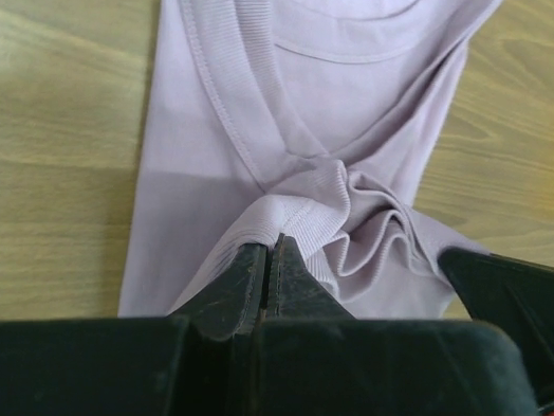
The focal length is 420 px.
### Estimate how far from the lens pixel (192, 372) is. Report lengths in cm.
roughly 4.4 centimetres

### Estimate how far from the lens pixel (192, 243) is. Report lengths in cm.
roughly 22.2 centimetres

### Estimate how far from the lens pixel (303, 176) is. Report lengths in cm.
roughly 21.8 centimetres

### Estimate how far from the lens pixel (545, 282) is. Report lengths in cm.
roughly 18.5 centimetres

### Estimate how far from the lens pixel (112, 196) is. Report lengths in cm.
roughly 19.7 centimetres

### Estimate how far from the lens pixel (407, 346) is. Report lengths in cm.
roughly 3.2 centimetres

